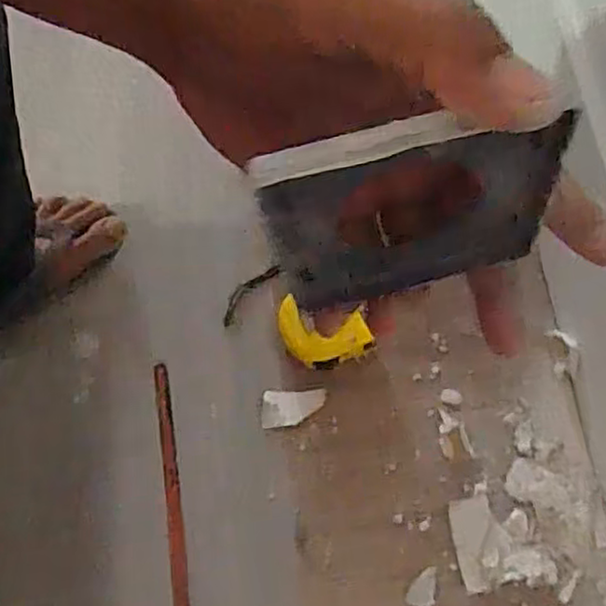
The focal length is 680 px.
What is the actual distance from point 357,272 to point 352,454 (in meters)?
0.42

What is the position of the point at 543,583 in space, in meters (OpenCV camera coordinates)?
(0.201, 0.235, 0.573)

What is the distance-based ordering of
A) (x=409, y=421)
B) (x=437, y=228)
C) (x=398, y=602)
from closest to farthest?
(x=437, y=228), (x=398, y=602), (x=409, y=421)

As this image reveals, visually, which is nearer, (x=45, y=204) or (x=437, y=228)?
(x=437, y=228)

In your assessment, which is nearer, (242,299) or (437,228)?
(437,228)

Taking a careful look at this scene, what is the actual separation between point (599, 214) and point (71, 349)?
1.849 feet

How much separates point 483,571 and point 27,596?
15.00 inches

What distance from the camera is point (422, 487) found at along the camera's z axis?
23.95 inches

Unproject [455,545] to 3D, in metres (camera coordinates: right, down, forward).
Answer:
(0.131, 0.208, 0.588)

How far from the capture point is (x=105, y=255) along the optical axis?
2.280 ft

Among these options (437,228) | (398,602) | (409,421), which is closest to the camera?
(437,228)

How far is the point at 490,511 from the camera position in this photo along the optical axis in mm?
597

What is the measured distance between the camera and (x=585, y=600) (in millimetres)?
569

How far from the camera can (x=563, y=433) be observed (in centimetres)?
62.5

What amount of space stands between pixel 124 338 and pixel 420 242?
50.6cm

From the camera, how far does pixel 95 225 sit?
68.5cm

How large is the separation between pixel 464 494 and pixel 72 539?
0.34 m

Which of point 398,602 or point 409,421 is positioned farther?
point 409,421

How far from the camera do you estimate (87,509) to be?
63.1 cm

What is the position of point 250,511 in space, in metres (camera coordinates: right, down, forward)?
(-0.046, 0.183, 0.616)

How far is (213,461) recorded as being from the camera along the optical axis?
636 mm

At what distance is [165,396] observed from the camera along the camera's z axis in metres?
0.67

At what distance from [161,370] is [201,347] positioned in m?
0.04
